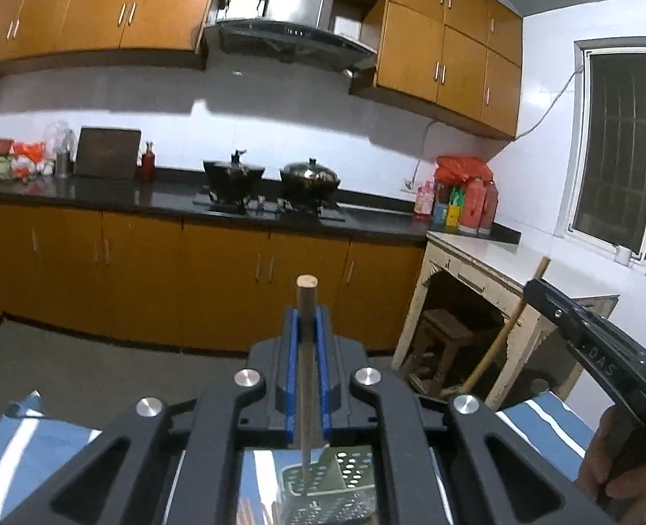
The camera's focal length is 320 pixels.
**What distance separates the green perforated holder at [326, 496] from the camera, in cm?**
About 26.8 cm

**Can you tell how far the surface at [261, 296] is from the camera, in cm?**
About 148.6 cm

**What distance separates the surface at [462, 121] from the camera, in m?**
About 1.806 m

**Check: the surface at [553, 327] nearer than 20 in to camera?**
No

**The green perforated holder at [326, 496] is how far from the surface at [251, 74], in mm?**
About 1935 mm

